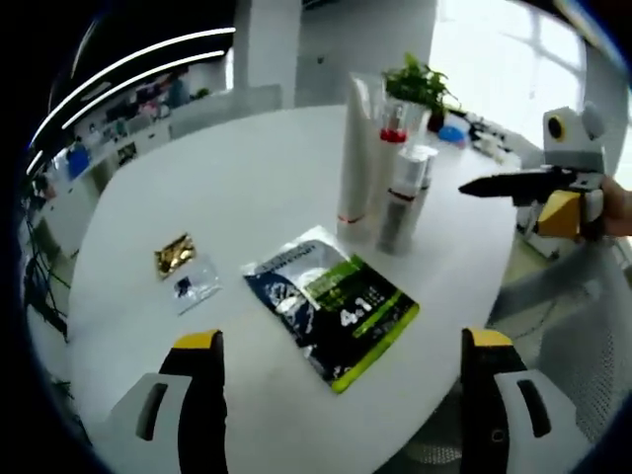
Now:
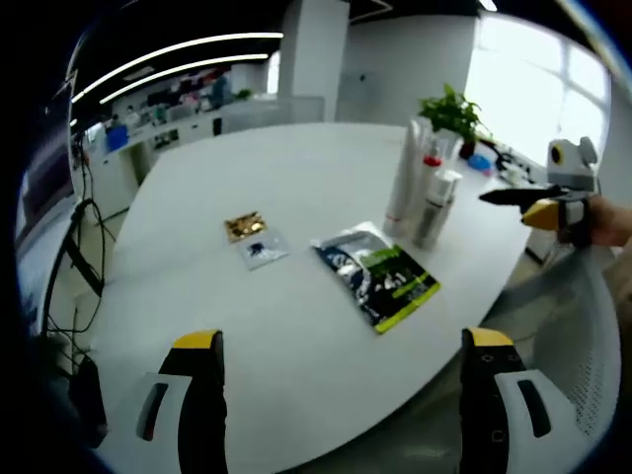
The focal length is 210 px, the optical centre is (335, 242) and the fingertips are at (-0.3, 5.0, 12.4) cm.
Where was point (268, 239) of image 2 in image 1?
[196, 271]
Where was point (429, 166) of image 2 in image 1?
[389, 143]
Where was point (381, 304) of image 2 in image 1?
[337, 352]
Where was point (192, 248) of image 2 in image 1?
[126, 291]
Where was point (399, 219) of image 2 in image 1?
[355, 220]
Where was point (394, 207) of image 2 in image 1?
[346, 205]
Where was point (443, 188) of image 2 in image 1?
[414, 171]
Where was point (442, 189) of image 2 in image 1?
[412, 172]
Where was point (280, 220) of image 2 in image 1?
[214, 241]
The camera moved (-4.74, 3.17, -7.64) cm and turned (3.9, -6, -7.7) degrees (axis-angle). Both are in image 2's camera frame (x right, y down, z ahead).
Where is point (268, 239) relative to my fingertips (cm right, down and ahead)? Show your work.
In image 1: (196, 271)
Lens distortion: too large to triangulate
Depth by eye ≈ 29.9 cm
Right of the camera ≈ -9.9 cm
Down from the camera ≈ -0.5 cm
From the fingertips = (right, down, depth) - fingertips = (-9.9, -0.5, 29.9) - (-0.3, 5.0, 12.4) = (-9.6, -5.5, 17.5) cm
Would the fingertips close on that exact spot? no
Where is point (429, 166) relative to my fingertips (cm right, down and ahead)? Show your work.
In image 1: (389, 143)
Lens distortion: too large to triangulate
Depth by eye ≈ 27.8 cm
Right of the camera ≈ 14.0 cm
Down from the camera ≈ -11.5 cm
From the fingertips = (right, down, depth) - fingertips = (14.0, -11.5, 27.8) - (-0.3, 5.0, 12.4) = (14.3, -16.5, 15.4) cm
Would the fingertips close on that exact spot? no
